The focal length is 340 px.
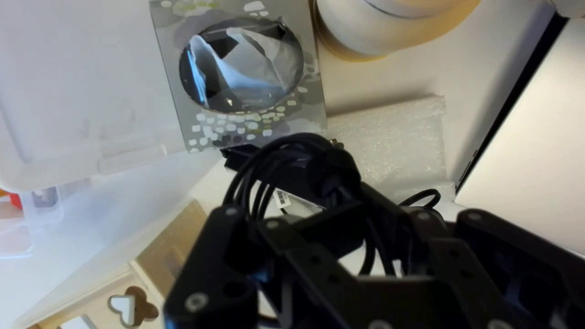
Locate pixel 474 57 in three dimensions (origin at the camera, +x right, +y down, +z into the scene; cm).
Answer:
(18.6, -11.3, 34.9)

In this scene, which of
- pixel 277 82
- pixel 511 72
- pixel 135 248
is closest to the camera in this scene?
pixel 277 82

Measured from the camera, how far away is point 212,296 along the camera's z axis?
8.6cm

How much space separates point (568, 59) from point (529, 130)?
0.076 metres

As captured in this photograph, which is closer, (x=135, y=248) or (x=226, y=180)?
(x=135, y=248)

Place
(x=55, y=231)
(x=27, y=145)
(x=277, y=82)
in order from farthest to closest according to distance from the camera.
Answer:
(x=55, y=231) → (x=27, y=145) → (x=277, y=82)

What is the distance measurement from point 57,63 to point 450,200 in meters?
0.408

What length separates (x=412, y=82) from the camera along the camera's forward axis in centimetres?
35.9

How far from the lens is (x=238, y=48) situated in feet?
0.742

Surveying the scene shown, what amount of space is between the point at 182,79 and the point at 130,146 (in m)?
0.111

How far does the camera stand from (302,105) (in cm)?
24.6

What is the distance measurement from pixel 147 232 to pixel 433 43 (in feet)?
1.193

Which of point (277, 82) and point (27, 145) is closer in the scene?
point (277, 82)

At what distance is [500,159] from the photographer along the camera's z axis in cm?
36.6

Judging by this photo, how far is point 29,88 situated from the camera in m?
0.265

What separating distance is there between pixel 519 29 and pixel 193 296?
397 millimetres

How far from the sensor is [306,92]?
9.59 inches

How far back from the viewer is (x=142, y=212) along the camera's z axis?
1.336 feet

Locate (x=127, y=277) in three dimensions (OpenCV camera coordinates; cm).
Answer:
(-13.7, 9.2, 27.5)

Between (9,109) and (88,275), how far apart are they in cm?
15.8

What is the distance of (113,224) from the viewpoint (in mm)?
413

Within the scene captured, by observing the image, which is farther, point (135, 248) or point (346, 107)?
point (346, 107)

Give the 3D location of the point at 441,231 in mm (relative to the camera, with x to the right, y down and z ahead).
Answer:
(49, 22, 113)
